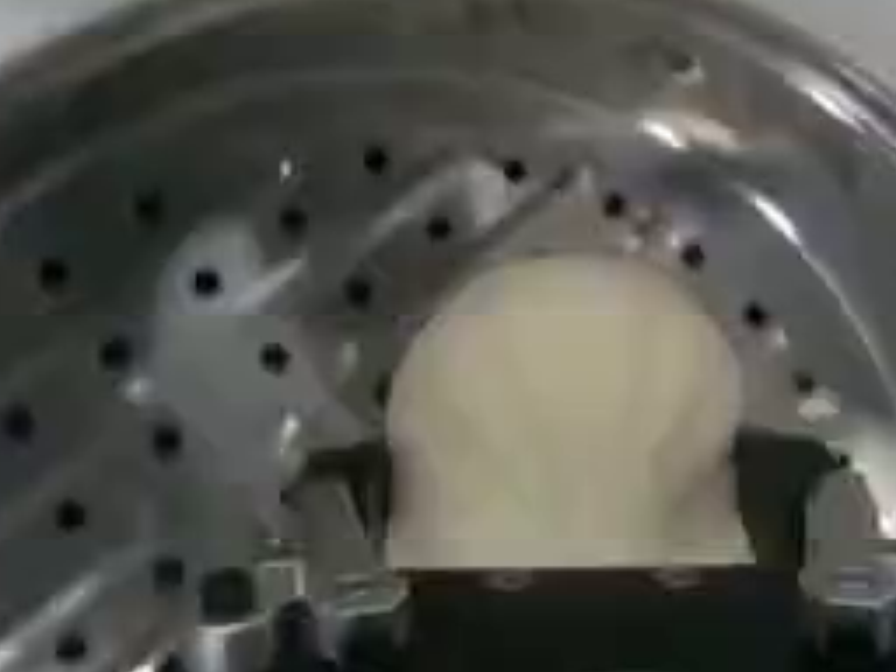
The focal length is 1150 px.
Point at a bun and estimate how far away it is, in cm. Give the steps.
Position in the image: (547, 418)
Endpoints: (386, 411), (740, 411)
Apparent size = 740 − 386 = 354 px
Real size ≈ 6.1 cm
Depth = focal length × real size / apparent size = 1150 × 6.1 / 354 = 19.8 cm
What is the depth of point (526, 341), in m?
0.19
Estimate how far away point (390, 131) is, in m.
0.28
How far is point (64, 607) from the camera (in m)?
0.24
